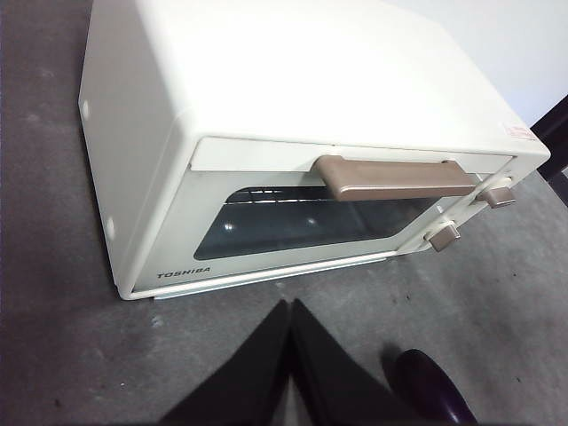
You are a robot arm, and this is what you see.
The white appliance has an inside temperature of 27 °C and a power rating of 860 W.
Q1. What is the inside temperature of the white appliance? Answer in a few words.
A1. 27 °C

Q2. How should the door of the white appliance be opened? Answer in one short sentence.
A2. Grip the brown handle and pull it gently.

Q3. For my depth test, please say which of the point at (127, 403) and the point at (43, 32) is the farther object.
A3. the point at (43, 32)

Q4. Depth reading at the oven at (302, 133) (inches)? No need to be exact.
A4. about 8 inches

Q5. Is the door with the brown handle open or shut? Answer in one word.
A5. Shut

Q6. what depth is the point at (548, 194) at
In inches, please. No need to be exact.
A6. about 35 inches

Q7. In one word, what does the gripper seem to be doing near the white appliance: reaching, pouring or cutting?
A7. Reaching

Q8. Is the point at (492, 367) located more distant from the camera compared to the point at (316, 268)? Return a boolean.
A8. true

